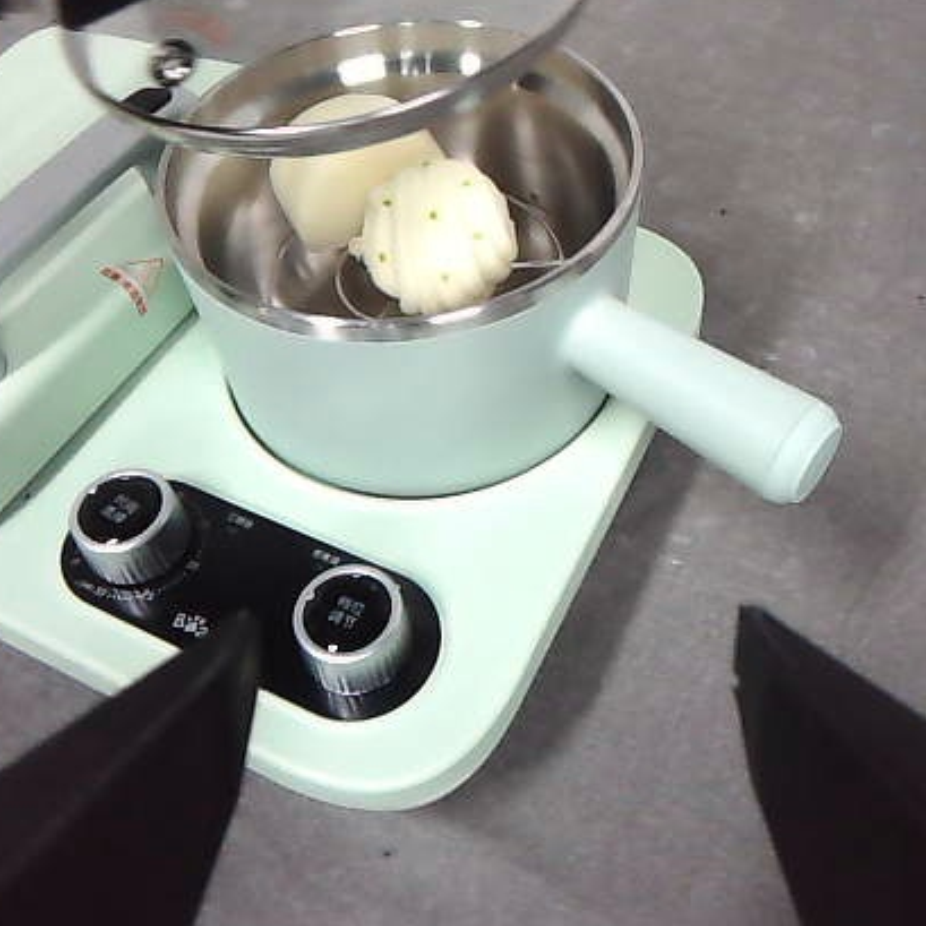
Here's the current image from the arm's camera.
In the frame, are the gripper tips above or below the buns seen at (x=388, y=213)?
The gripper tips appear below the buns seen at (x=388, y=213) in the frame.
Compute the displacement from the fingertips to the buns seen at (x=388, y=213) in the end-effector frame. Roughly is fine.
0.04 metres to the left, 0.01 metres up and 0.24 metres forward to reach the buns seen at (x=388, y=213).
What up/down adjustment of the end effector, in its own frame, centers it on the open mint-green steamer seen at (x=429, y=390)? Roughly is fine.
The gripper's vertical error to the open mint-green steamer seen at (x=429, y=390), expressed in its own frame, is 0.04 metres down.
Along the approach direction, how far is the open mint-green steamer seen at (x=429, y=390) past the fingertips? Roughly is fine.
Approx. 0.18 metres.
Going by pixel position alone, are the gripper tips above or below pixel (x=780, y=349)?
In the image, the gripper tips are below pixel (x=780, y=349).
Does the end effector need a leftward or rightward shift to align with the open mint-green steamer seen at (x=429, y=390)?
left
